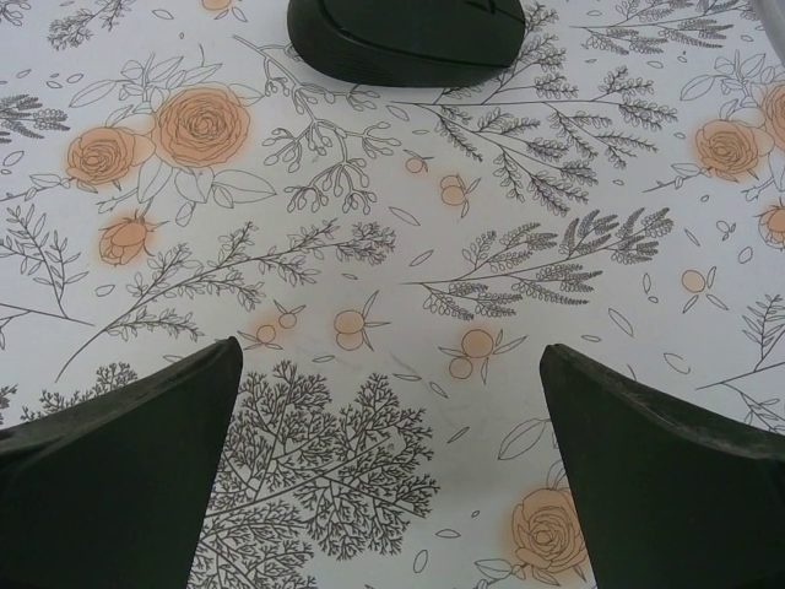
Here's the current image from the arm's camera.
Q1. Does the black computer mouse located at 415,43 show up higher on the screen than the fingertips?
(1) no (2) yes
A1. (2) yes

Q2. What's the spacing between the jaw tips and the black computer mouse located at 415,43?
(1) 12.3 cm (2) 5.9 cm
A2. (1) 12.3 cm

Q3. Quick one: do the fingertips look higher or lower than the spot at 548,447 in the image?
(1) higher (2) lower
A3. (1) higher

